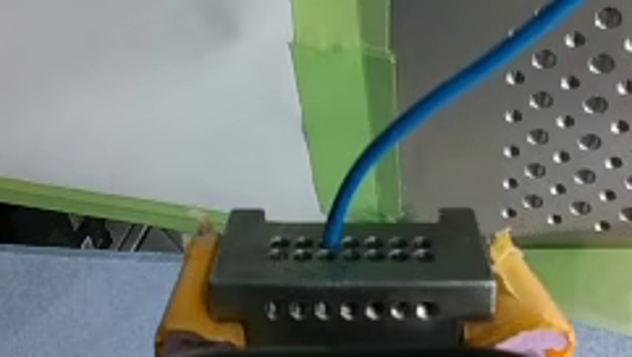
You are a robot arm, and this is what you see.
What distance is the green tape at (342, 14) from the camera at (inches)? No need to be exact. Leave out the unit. 12
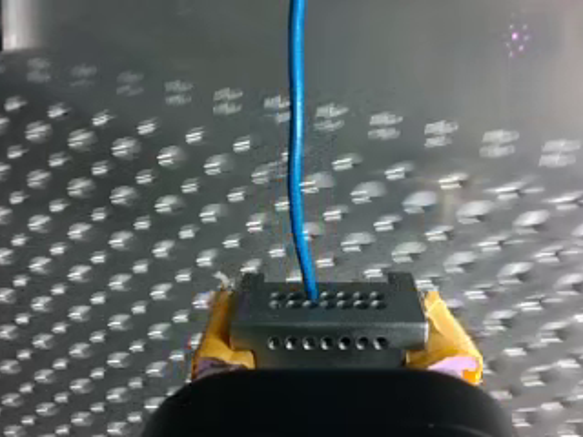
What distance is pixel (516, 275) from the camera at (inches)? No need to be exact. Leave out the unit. 8
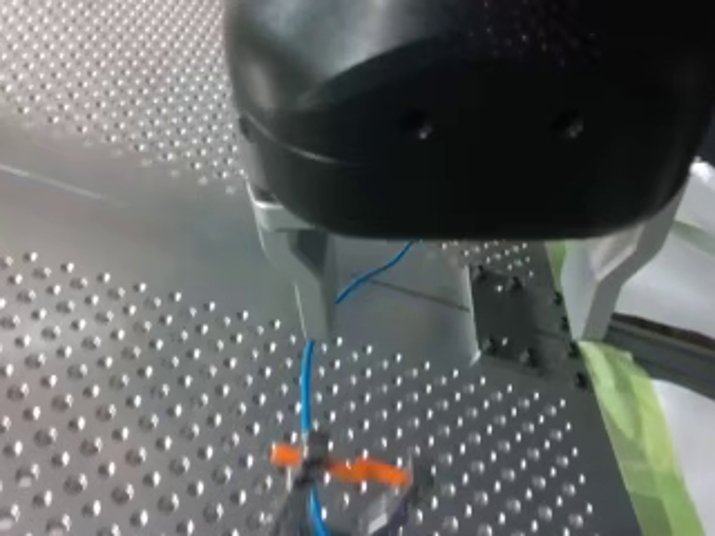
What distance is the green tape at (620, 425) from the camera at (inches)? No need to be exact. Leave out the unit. 18
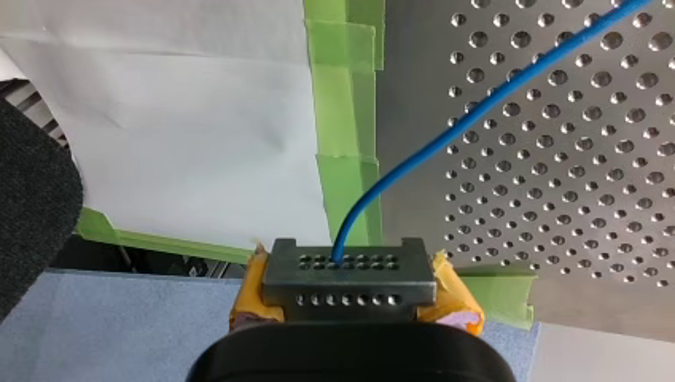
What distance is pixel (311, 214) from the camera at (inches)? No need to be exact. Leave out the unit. 15
